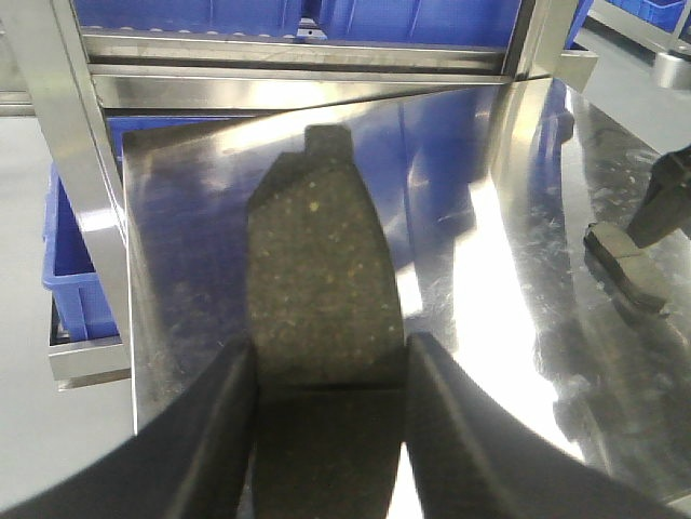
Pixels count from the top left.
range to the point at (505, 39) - 82cm
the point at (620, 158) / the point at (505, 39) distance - 28cm
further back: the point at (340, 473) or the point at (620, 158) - the point at (620, 158)
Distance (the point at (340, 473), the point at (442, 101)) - 68cm
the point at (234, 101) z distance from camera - 67cm
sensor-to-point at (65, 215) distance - 99cm
